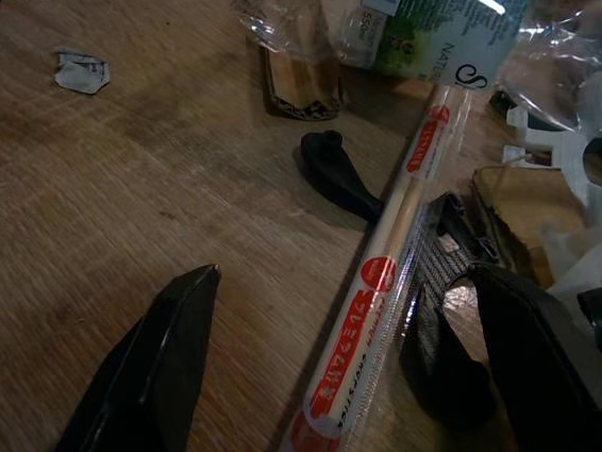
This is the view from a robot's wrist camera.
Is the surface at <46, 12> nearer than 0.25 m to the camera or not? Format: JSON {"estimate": true}
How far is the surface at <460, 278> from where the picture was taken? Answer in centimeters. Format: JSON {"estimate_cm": 12.5}
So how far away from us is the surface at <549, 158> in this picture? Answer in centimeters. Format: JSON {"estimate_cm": 16.1}
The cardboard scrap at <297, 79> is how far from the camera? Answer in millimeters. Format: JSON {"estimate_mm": 174}
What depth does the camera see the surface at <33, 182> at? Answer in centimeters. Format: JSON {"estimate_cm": 12.8}
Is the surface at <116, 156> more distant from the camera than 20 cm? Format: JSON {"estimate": false}
